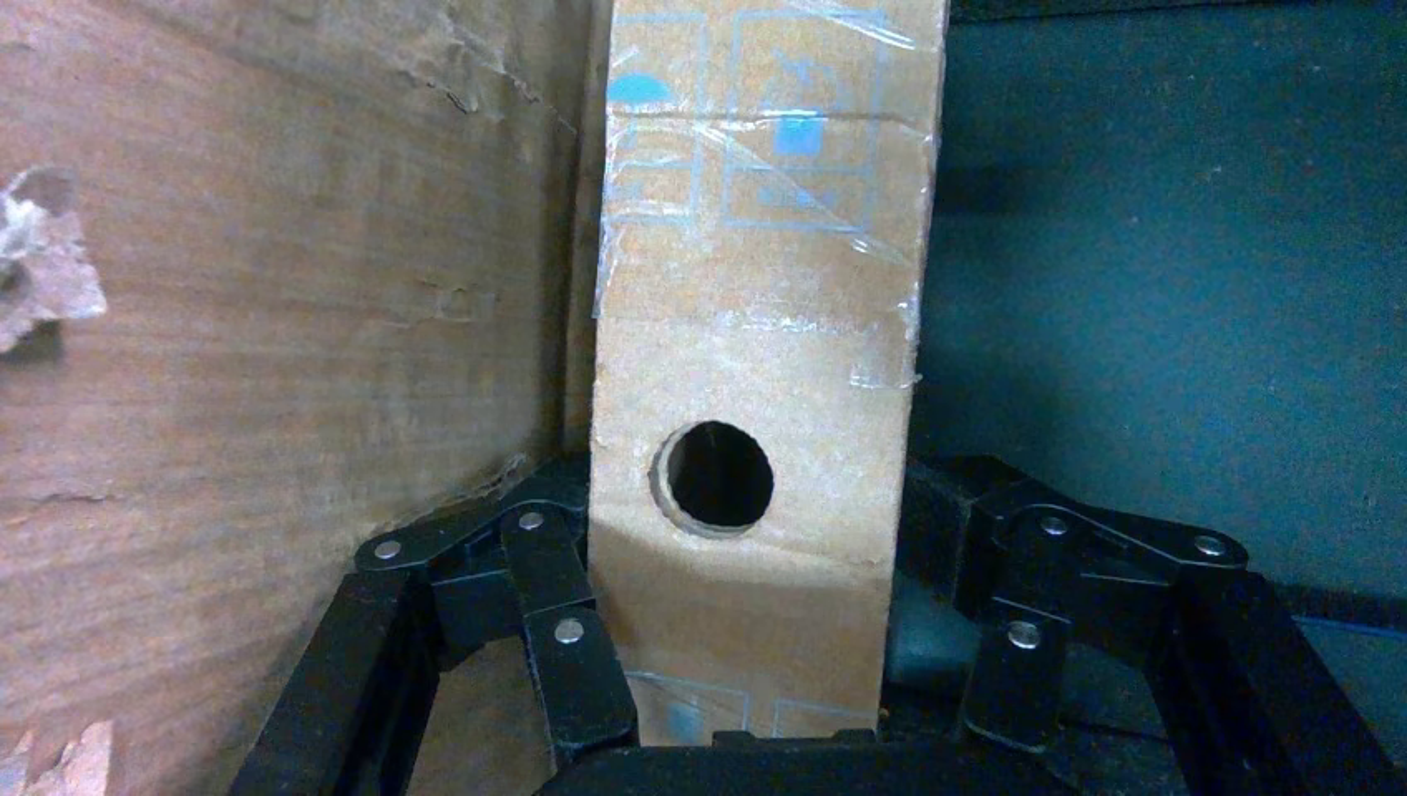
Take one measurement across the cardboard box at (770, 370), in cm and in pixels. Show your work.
Real size ≈ 5.3 cm
Edge pixels: (594, 361), (917, 378)
Size in pixels = sqrt((917 - 594)^2 + (378 - 361)^2) = 323 px
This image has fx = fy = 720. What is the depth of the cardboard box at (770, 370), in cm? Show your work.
Depth = focal length * real size / size in pixels = 720 * 5.3 / 323 = 11.8 cm
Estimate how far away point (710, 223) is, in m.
0.12
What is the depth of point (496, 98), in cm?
12.7
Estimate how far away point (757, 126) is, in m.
0.11
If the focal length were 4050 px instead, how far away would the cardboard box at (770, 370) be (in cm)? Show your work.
Depth = focal length * real size / size in pixels = 4050 * 5.3 / 323 = 66.5 cm
